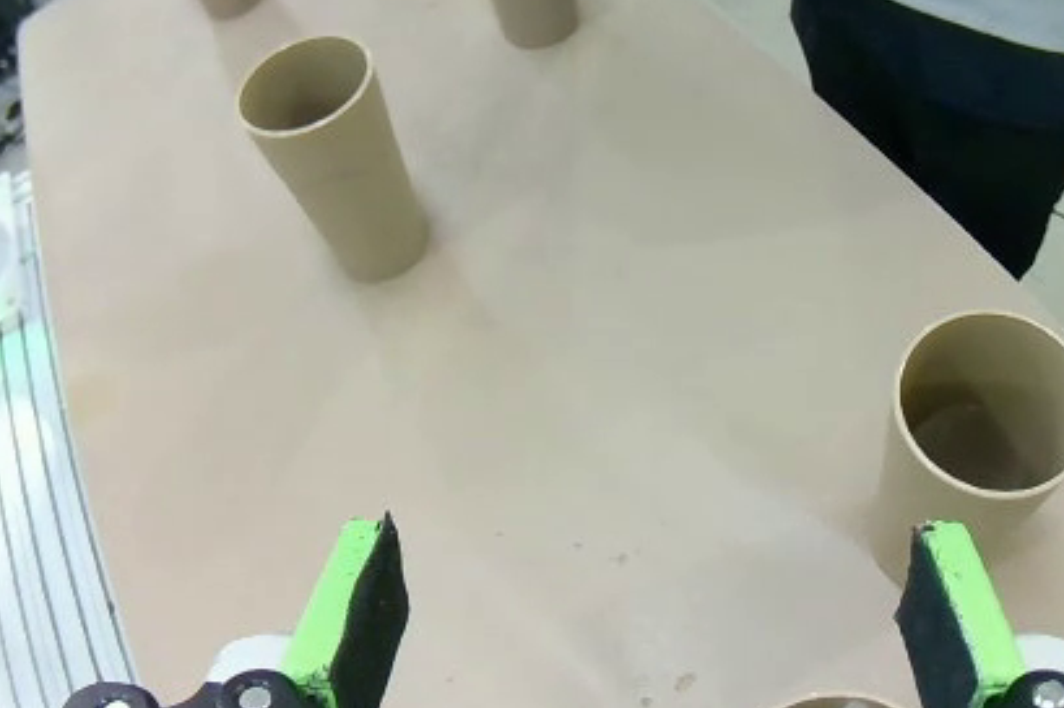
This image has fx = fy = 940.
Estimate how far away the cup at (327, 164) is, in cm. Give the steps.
Real size ~ 7.3 cm
Endpoints: (281, 180), (394, 142)
Size in the image = sqrt((394 - 281)**2 + (180 - 142)**2) = 119 px
Distance = focal length * real size / size in the image = 940 * 7.3 / 119 = 57.7 cm
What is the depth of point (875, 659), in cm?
45.0
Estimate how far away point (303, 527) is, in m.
0.544
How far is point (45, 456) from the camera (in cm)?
77.0
